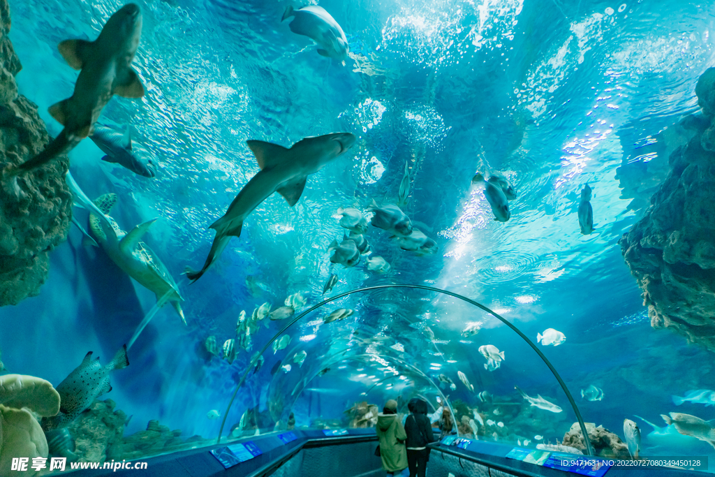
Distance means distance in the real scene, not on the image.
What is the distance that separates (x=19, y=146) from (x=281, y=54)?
3.06 meters

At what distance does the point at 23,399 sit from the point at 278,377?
441 inches

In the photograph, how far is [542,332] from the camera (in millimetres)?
13609

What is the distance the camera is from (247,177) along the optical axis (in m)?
5.80

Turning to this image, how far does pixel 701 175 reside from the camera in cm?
517

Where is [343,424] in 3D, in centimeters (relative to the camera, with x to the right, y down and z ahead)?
(-92, 1199, 1950)

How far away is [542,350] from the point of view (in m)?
15.2

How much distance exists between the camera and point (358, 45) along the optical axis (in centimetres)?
418

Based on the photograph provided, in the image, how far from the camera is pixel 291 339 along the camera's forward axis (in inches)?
421

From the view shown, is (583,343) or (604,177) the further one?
(583,343)

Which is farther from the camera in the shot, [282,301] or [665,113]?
[282,301]

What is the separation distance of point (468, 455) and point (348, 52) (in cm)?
681

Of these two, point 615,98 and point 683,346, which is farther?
point 683,346

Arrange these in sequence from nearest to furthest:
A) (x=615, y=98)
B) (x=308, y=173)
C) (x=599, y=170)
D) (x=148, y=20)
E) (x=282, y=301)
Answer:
(x=308, y=173) < (x=148, y=20) < (x=615, y=98) < (x=599, y=170) < (x=282, y=301)

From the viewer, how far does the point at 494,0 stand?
3867 mm

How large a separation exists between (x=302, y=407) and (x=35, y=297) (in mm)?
15996

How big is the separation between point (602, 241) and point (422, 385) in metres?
15.2

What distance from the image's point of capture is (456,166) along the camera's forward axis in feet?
19.5

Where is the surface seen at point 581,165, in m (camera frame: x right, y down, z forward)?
(4.61, -1.50, 6.20)

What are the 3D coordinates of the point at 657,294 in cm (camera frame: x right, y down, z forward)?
(675, 126, 680)

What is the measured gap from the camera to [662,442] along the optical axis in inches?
857

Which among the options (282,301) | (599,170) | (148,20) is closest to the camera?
(148,20)

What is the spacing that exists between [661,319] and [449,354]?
807 centimetres
